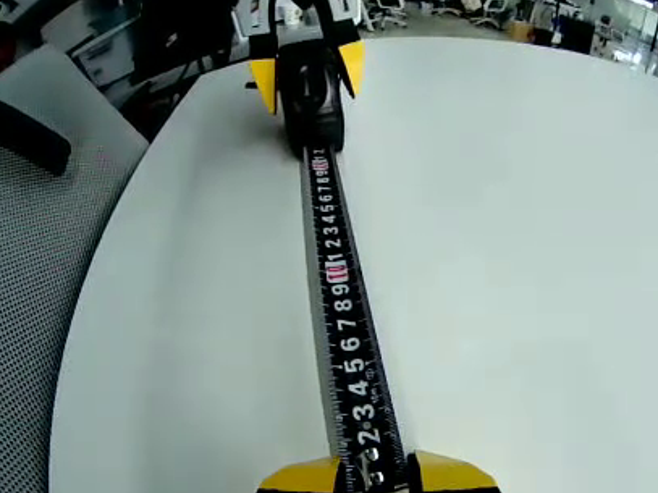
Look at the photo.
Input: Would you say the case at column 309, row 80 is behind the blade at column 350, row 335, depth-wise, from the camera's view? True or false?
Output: true
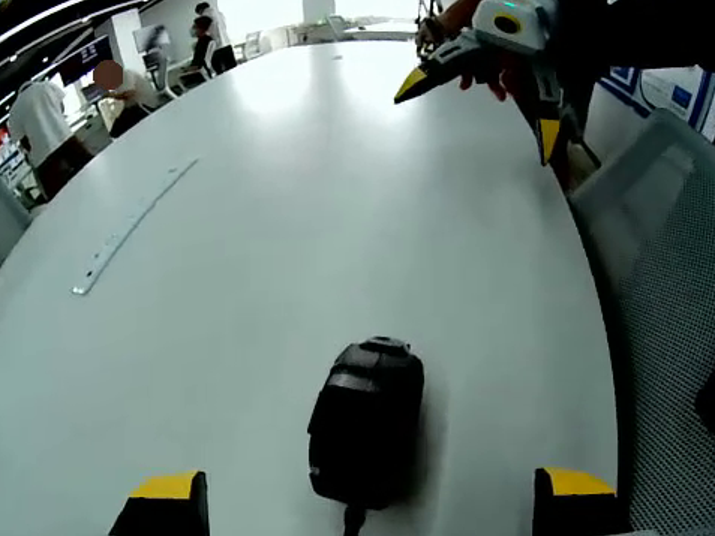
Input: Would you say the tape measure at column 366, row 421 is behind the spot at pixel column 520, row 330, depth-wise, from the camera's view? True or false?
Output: false
